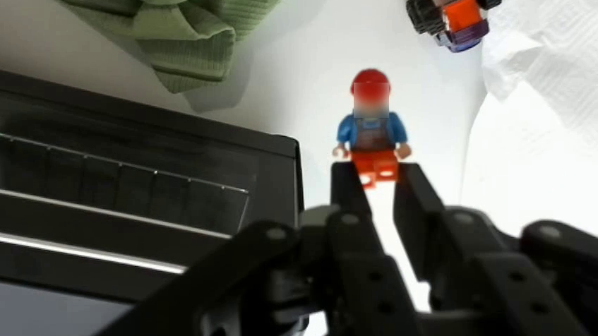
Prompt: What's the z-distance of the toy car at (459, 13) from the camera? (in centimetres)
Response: The toy car at (459, 13) has a depth from the camera of 34.7 cm.

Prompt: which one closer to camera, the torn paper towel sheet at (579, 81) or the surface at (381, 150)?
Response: Of the torn paper towel sheet at (579, 81) and the surface at (381, 150), the shallower in depth is the surface at (381, 150).

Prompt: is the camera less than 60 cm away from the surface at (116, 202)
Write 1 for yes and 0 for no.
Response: 1

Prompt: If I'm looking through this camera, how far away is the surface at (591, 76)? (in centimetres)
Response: The surface at (591, 76) lies at roughly 43.7 cm from the camera.

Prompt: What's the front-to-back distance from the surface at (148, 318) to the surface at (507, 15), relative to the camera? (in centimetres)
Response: Compared with the surface at (148, 318), the surface at (507, 15) is farther from the lens by 30.3 cm.

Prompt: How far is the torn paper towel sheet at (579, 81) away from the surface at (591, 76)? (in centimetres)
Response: The 3D distance between the torn paper towel sheet at (579, 81) and the surface at (591, 76) comes to 1.0 cm.

